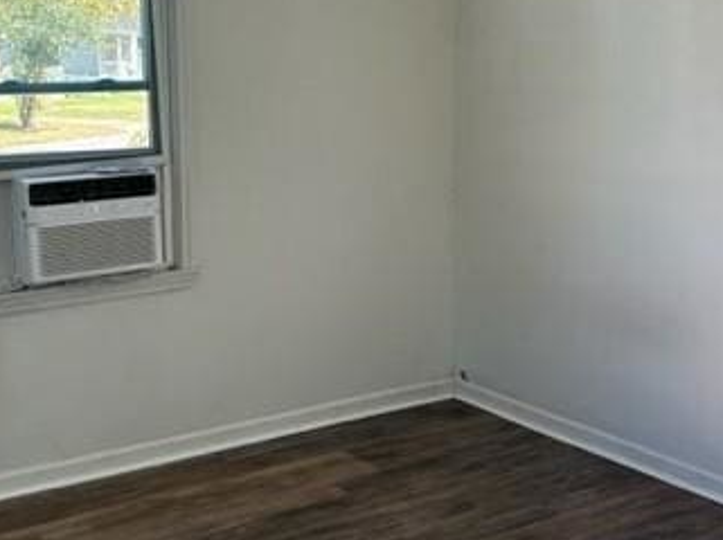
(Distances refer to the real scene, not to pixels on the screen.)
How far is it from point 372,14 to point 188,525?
6.70ft

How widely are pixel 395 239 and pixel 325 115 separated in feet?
2.06

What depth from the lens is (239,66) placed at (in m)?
3.81

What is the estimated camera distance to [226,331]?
13.1 ft

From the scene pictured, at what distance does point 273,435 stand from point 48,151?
4.62ft

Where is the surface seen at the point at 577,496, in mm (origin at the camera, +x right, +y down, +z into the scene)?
(705, 739, 3658)

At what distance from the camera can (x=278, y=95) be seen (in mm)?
3933

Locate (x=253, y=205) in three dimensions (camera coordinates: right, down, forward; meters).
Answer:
(-0.41, -0.24, 3.96)

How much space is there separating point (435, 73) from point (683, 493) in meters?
1.85

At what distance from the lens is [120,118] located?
3.62 meters

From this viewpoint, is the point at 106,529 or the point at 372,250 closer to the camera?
the point at 106,529

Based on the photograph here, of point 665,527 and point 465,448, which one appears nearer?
point 665,527

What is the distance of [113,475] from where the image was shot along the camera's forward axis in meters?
3.74

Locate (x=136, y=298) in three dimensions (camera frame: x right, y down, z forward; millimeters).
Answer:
(-801, 100, 3744)

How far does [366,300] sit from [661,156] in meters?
1.30

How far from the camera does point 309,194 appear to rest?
13.4 ft

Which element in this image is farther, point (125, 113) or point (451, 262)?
point (451, 262)

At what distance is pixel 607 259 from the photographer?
3.94m

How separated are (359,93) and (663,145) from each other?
116cm

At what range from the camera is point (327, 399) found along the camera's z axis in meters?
4.31

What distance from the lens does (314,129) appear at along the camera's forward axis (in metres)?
4.05
